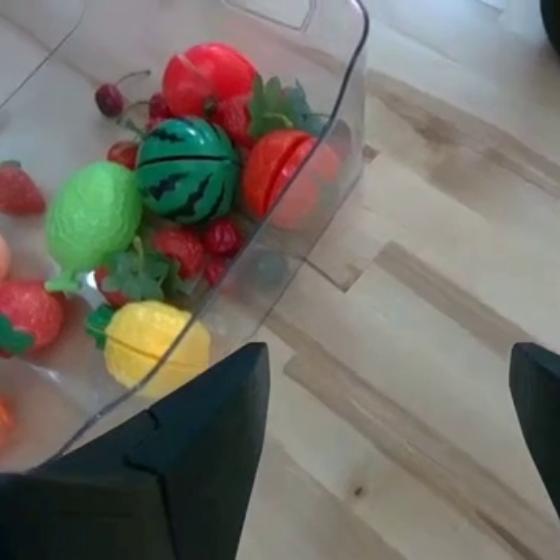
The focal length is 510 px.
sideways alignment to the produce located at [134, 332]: left by 122 millimeters
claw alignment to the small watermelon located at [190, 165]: left by 101 millimeters and up by 17 millimeters
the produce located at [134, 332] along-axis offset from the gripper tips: 132 millimeters
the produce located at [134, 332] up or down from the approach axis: down
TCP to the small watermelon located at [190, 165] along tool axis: 183 millimeters
